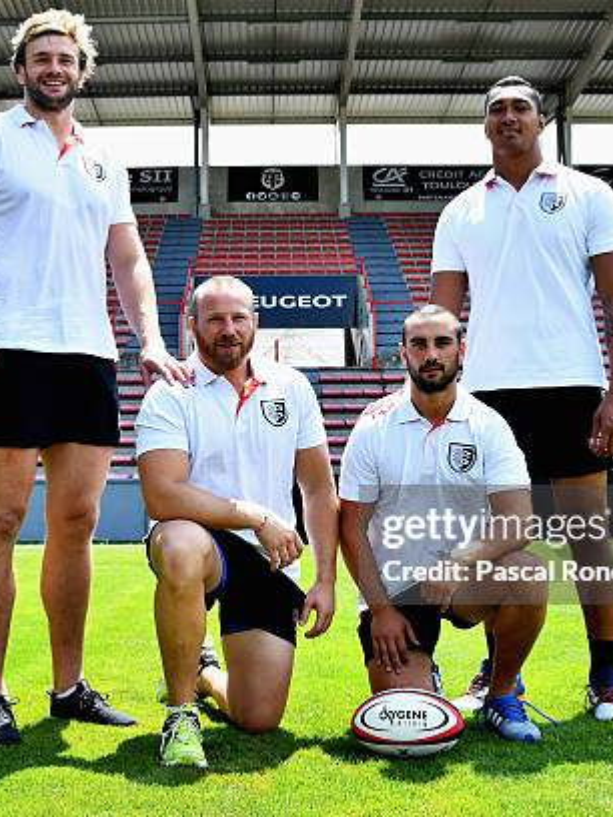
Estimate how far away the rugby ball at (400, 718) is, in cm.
270.5
